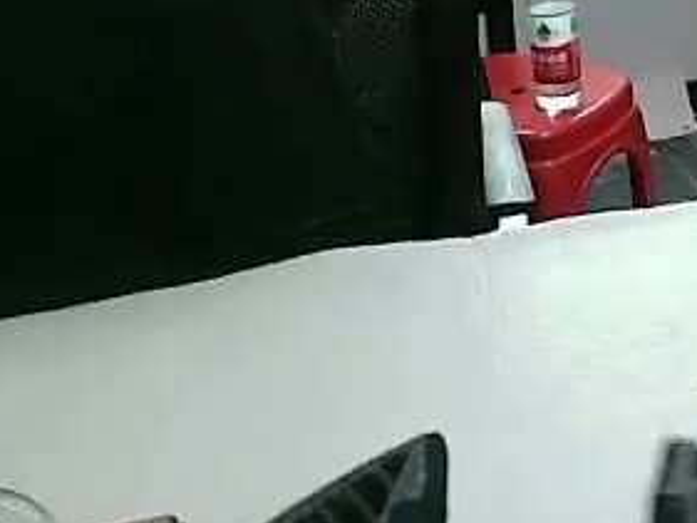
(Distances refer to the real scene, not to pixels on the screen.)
distance from the spot at (308, 55) to the spot at (214, 75) is roughly 5.3 centimeters
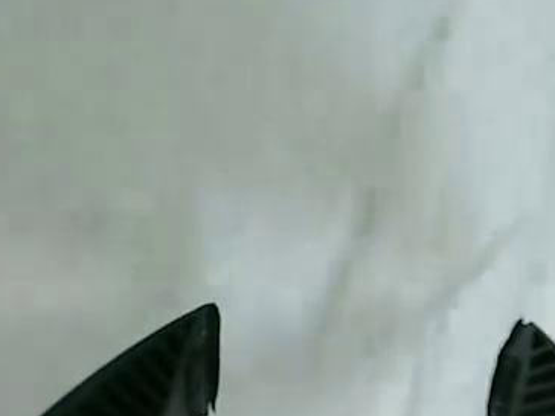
distance from the spot at (299, 336) to the spot at (253, 221) is roughly 3.0 centimeters
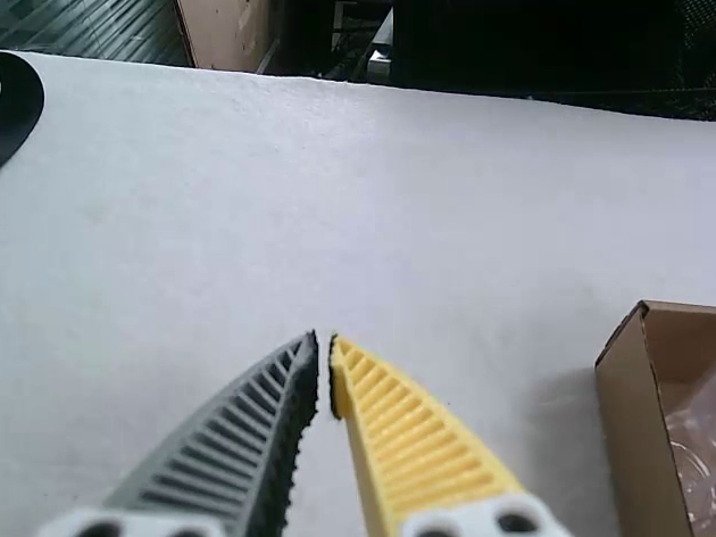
distance from the spot at (21, 382) to the spot at (58, 238) is roughly 9.7 centimeters
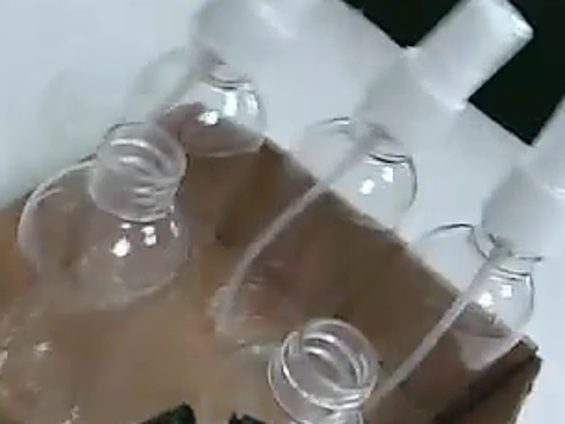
distance from the spot at (445, 202) to the spot at (78, 4) is roughly 20.1 centimeters
